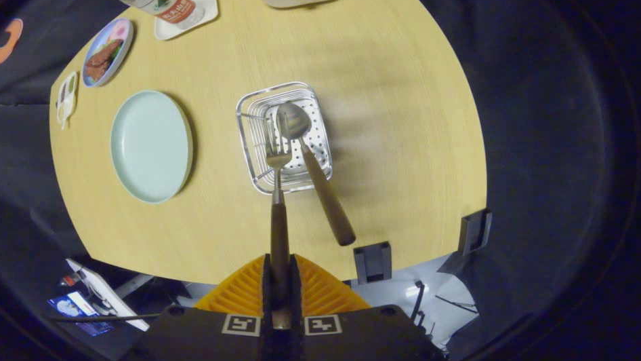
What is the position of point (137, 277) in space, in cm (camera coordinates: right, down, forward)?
(-117.1, 81.6, 92.1)

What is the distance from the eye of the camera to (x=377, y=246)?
0.950 feet

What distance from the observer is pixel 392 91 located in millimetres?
250

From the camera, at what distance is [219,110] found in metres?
0.265

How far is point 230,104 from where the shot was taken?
0.860ft

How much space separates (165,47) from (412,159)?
0.455 m

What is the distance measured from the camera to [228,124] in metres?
0.269

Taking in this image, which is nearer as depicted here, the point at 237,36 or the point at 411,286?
the point at 237,36

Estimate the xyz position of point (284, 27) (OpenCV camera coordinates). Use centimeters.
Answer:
(-4.1, -24.8, 23.4)

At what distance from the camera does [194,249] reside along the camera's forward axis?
323mm

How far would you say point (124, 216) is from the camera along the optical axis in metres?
0.321

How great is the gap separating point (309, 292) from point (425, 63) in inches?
12.80

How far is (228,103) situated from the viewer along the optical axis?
0.859 feet

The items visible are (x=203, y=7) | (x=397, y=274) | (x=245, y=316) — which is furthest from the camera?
(x=397, y=274)

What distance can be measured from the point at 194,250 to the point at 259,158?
9.19 inches

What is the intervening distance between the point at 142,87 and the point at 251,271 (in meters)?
0.398

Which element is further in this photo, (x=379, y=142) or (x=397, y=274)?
(x=397, y=274)
